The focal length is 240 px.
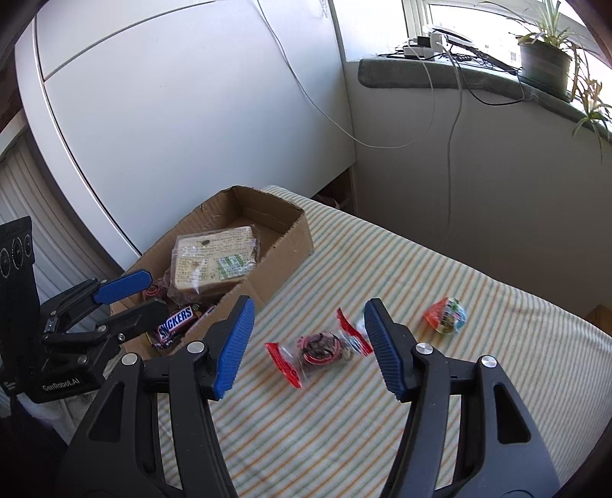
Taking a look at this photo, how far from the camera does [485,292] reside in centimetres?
20.5

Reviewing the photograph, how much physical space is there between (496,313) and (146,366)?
292mm

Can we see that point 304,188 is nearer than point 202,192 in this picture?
No

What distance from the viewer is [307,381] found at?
19.4 cm

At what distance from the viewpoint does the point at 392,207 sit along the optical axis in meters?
0.702

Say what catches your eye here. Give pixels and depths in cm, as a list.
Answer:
- box [283, 264]: 26.1 cm
- red-ended candy packet [319, 349]: 18.7 cm
- sandwich [214, 261]: 26.0 cm
- cloth [350, 434]: 15.0 cm

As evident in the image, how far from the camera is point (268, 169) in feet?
1.582

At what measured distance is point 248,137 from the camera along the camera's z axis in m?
0.413

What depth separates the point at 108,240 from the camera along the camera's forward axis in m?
0.276

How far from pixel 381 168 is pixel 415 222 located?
0.635 feet

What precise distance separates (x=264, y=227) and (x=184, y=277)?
0.486 feet

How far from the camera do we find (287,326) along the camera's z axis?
0.240m

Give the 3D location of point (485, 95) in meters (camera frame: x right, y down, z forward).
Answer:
(0.359, -0.294, 0.302)

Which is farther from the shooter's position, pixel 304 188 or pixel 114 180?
pixel 304 188

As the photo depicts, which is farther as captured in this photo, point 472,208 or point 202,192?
point 472,208

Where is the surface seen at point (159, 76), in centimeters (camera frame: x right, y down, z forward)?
(-22.5, -25.1, 23.9)

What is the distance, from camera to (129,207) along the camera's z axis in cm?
29.5

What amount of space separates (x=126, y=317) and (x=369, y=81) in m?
0.637
